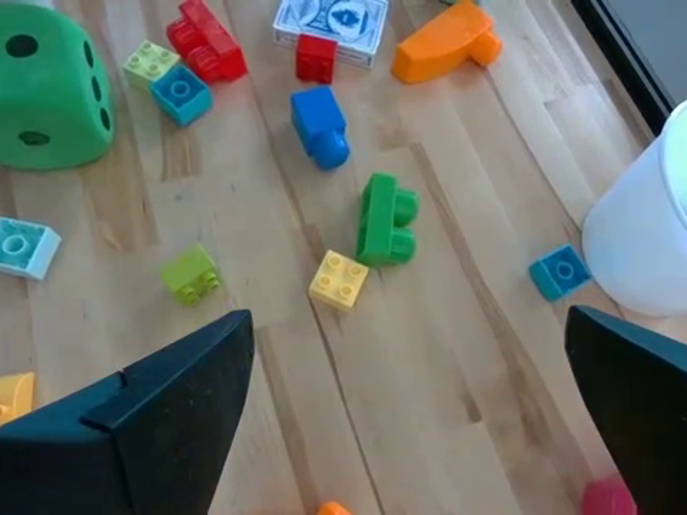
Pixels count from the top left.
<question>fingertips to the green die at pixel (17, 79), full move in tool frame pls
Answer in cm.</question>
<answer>Measured from the fingertips in the end effector's frame, the green die at pixel (17, 79) lies 22.7 cm left, 5.7 cm up and 20.0 cm forward.</answer>
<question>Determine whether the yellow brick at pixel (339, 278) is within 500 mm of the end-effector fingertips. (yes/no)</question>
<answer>Yes</answer>
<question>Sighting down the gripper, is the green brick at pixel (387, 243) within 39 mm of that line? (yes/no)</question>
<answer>No</answer>
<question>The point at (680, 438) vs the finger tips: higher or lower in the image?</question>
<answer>The point at (680, 438) is lower in the image.</answer>
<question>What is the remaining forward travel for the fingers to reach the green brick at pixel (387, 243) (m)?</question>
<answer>The green brick at pixel (387, 243): 0.213 m.</answer>
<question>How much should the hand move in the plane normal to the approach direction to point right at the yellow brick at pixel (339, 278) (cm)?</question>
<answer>To line the gripper up with the yellow brick at pixel (339, 278) in its own frame, it should move 3.8 cm left and 7.3 cm down.</answer>
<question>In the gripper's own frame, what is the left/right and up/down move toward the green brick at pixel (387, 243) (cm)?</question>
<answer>The in-plane displacement from the gripper axis to the green brick at pixel (387, 243) amounts to 0.6 cm left and 5.2 cm down.</answer>
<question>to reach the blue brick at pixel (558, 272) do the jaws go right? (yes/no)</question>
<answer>Yes</answer>
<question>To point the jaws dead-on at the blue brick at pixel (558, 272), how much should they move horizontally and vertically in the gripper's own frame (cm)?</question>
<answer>Aligning the claw with the blue brick at pixel (558, 272) in the gripper frame takes 12.4 cm right and 8.0 cm down.</answer>
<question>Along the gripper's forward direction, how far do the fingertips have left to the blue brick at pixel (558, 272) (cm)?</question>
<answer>23.0 cm or so.</answer>
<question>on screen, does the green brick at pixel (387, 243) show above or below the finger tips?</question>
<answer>In the picture, the green brick at pixel (387, 243) is above the finger tips.</answer>
